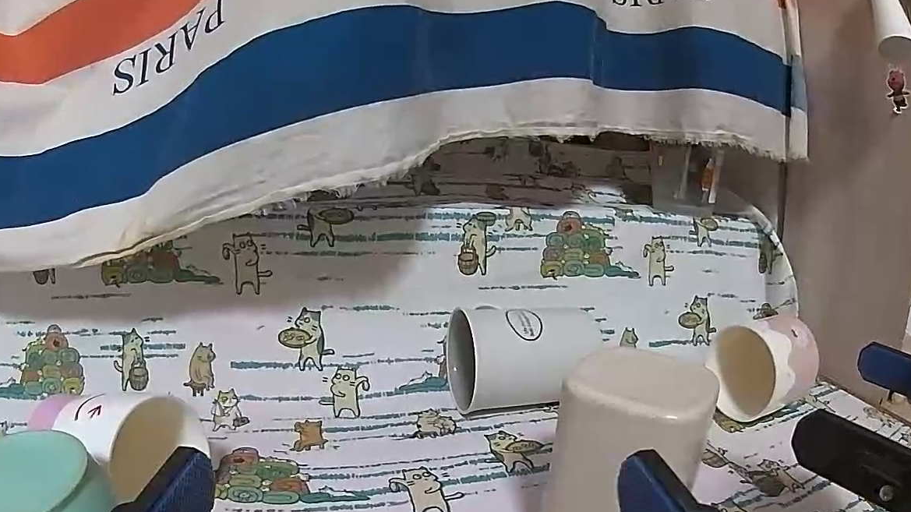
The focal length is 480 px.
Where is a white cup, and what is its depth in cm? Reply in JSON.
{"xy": [503, 356], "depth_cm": 33.4}
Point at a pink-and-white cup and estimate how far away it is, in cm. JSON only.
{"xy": [764, 363], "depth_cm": 30.5}
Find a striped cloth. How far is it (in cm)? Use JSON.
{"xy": [97, 26], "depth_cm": 28.0}
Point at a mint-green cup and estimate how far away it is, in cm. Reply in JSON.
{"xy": [23, 493], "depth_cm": 11.6}
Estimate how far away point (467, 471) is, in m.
0.29
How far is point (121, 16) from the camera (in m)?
0.28
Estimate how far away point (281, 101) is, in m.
0.26
